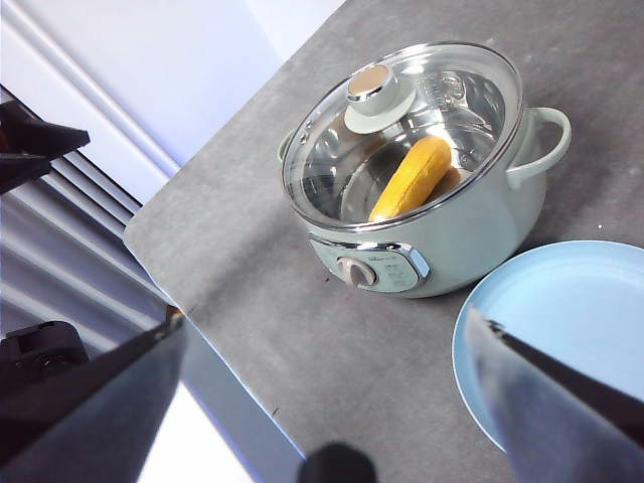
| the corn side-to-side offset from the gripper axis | 81 millimetres to the right. |
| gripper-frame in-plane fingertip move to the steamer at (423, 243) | 79 millimetres to the right, 68 millimetres down. |
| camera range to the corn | 455 millimetres. |
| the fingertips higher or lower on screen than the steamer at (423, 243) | Lower. |
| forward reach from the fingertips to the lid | 417 millimetres. |
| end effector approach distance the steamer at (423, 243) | 240 millimetres. |
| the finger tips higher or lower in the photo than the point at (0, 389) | Higher. |
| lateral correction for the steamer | 79 millimetres to the right. |
